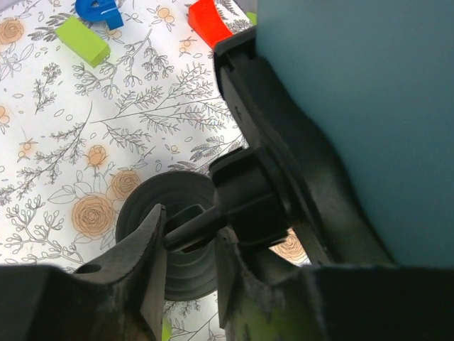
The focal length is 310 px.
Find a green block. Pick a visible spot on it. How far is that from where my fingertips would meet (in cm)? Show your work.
Where the fingertips would meet: pixel (191, 211), depth ≈ 14.9 cm
Green block: pixel (78, 37), depth ≈ 30.2 cm
Ahead = object depth - fingertip depth = 30.2 - 14.9 = 15.3 cm
Right of the fingertips ≈ -11.3 cm
Down from the fingertips ≈ -15.4 cm
Distance = √(ahead² + right² + down²) = √(15.3² + (-11.3)² + (-15.4)²) = 24.5 cm
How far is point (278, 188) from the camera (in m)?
0.09
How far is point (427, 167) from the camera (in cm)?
6.0
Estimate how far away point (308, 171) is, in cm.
8.0
